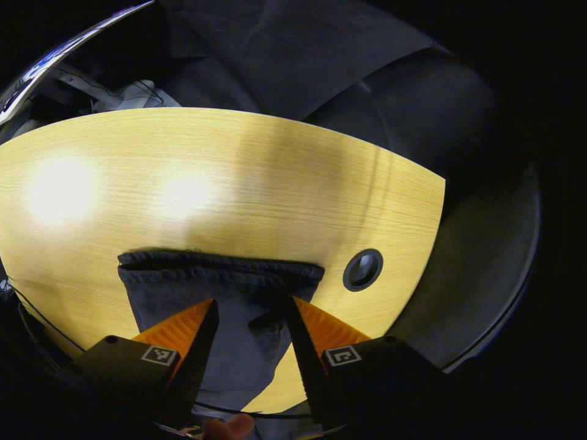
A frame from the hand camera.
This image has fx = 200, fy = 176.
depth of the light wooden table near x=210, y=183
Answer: 5.6 in.
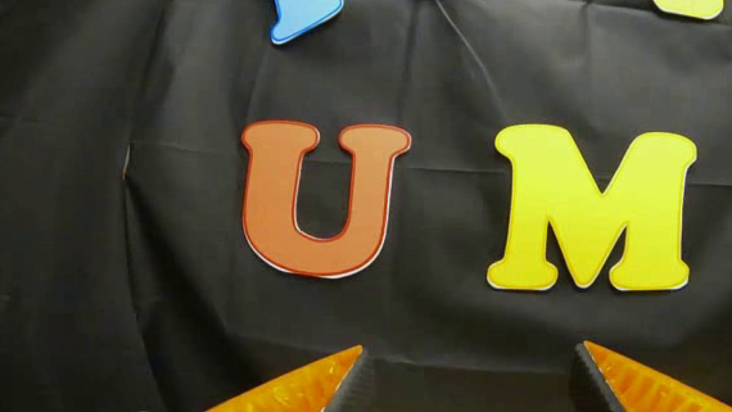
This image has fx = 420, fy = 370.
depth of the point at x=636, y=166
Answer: 19.5 in.
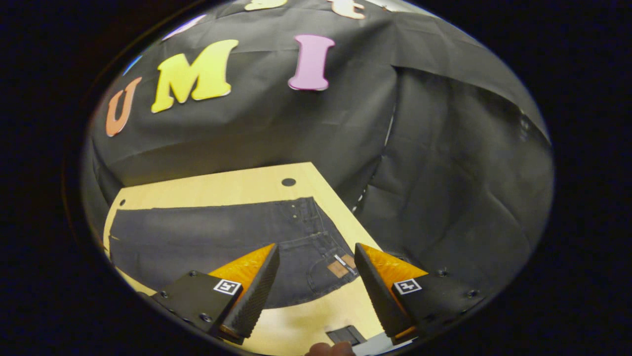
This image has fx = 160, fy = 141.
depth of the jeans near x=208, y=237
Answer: 12.1 in.
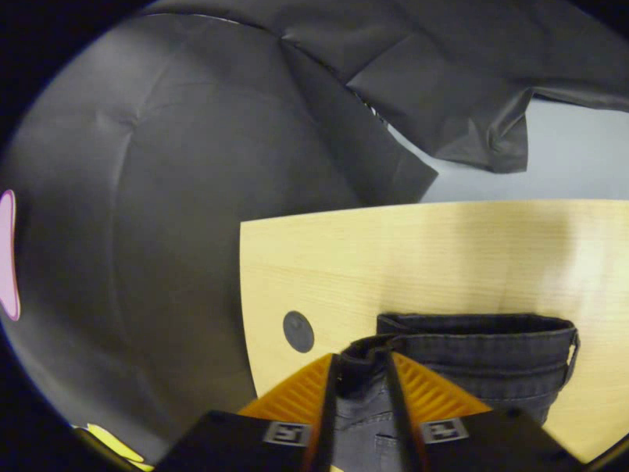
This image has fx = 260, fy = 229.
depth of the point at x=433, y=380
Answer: 3.2 in.
